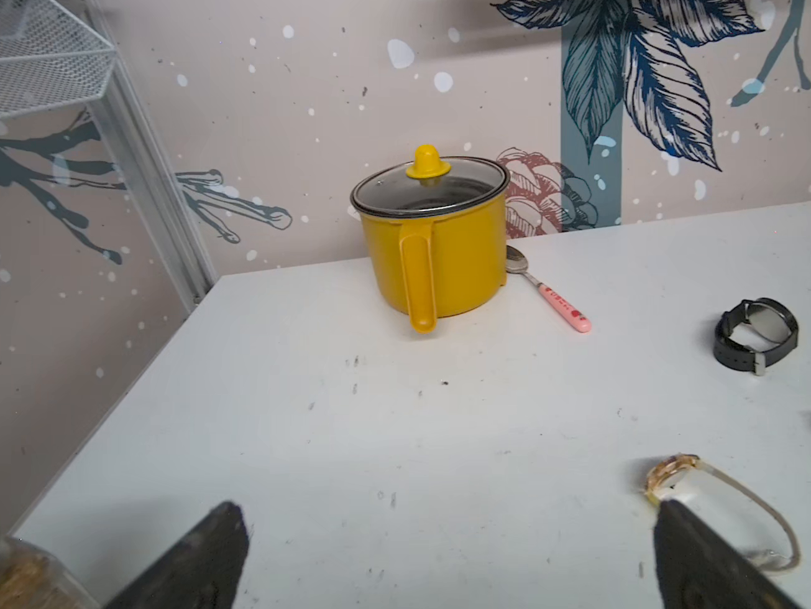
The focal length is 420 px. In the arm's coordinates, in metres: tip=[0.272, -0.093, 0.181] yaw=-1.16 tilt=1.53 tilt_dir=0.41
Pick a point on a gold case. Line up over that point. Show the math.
Gold case: pixel (668, 469)
Spot straight below the gripper: below the picture
Error right in the picture ≈ 0.131 m
Error up in the picture ≈ 0.123 m
Picture right, in the arm's axes = (cos(yaw), sin(yaw)) = (cos(-1.16), sin(-1.16)) = (0.399, -0.917)
Picture up, in the arm's axes = (-sin(yaw), cos(yaw)) = (0.917, 0.399)
Move = error right × picture right + error up × picture up = 0.131 × (0.399, -0.917) + 0.123 × (0.917, 0.399) = (0.165, -0.071) m
New position = tip + move = (0.272, -0.093) + (0.165, -0.071) = (0.437, -0.164) m
Distance to move = √(0.165² + (-0.071)²) = 0.180 m
Lined up already (within 0.02 m)? 0.180 ≥ 0.02, so no
